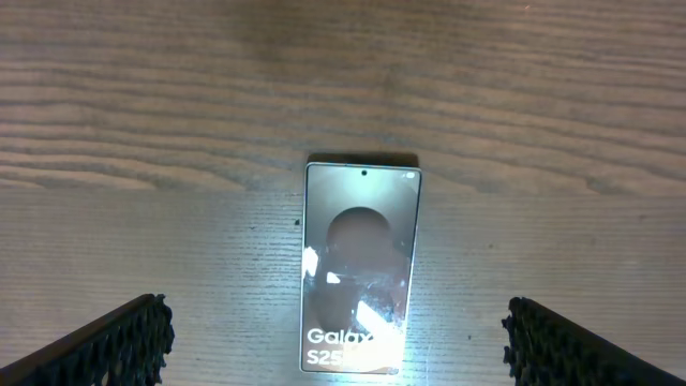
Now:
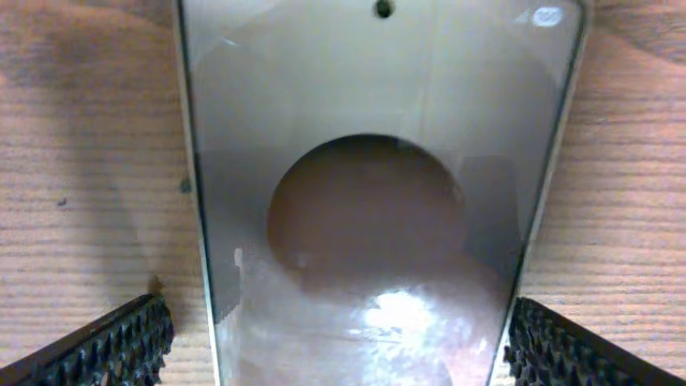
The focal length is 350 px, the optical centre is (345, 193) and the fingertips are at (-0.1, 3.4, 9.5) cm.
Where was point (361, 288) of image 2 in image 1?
[357, 260]
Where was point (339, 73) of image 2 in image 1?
[351, 189]
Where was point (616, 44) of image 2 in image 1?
[435, 180]
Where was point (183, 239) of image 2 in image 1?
[294, 242]
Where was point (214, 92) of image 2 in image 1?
[313, 193]
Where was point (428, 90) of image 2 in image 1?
[377, 195]
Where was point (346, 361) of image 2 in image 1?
[352, 289]
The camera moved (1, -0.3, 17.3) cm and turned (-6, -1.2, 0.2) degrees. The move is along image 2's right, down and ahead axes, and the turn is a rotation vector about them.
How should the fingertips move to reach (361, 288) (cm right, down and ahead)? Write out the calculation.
In image 1: (357, 260)
Lens distortion: small
Corrected for the turn = (357, 260) rotated by (6, 1.2, -0.2) degrees = (364, 223)
Shift in y = 223 - 288 = -65 px
Pixels from centre = 223 - 193 = 30 px
Depth = (focal length * move down - pixels from centre * move ahead) / shift = (350 * (-0.3) - 30 * 17.3) / (-65) = (-105 - 519) / (-65) = -624 / (-65) = 9.6 cm
Right of the camera = (x - centre x) * depth / focal length = (361 - 345) * 9.6 / 350 = 0.4 cm
Down from the camera = (y - centre y) * depth / focal length = (288 - 193) * 9.6 / 350 = 2.6 cm
From the fingertips = (right, down, depth) - fingertips = (0.4, 2.6, 9.6) - (-0.1, 3.4, 9.5) = (0.5, -0.8, 0.1) cm
Is that point where the fingertips would close? yes
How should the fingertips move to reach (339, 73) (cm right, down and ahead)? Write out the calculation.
In image 1: (351, 189)
Lens distortion: small
Corrected for the turn = (351, 189) rotated by (6, 1.2, -0.2) degrees = (358, 152)
Shift in y = 152 - 73 = 79 px
Pixels from centre = 152 - 193 = -41 px
Depth = (focal length * move down - pixels from centre * move ahead) / shift = (350 * (-0.3) - (-41) * 17.3) / 79 = (-105 - (-709.3)) / 79 = 604.3 / 79 = 7.6 cm
Right of the camera = (x - centre x) * depth / focal length = (339 - 345) * 7.6 / 350 = -0.1 cm
Down from the camera = (y - centre y) * depth / focal length = (73 - 193) * 7.6 / 350 = -2.6 cm
From the fingertips = (right, down, depth) - fingertips = (-0.1, -2.6, 7.6) - (-0.1, 3.4, 9.5) = (0.0, -6.0, -1.9) cm
Is that point where the fingertips would close? no
